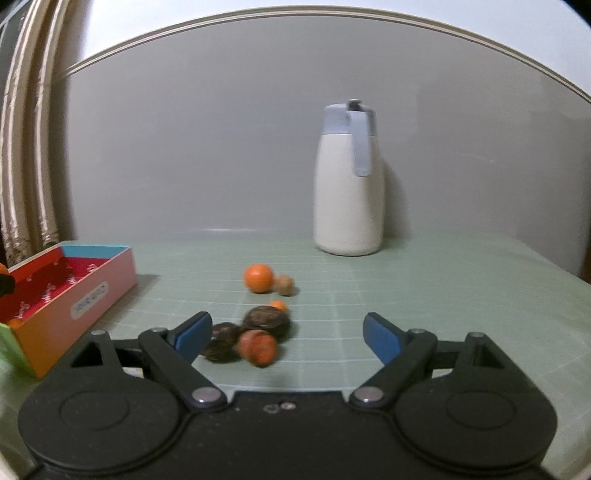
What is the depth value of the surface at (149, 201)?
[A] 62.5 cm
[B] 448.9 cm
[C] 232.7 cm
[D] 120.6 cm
A
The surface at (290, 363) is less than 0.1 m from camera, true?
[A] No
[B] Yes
A
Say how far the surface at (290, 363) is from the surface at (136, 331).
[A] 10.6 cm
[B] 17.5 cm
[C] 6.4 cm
B
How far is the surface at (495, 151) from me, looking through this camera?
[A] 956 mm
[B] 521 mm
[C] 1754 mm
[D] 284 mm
B
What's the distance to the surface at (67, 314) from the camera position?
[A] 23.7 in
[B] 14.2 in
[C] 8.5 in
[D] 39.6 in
C
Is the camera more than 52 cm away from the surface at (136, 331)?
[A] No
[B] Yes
A
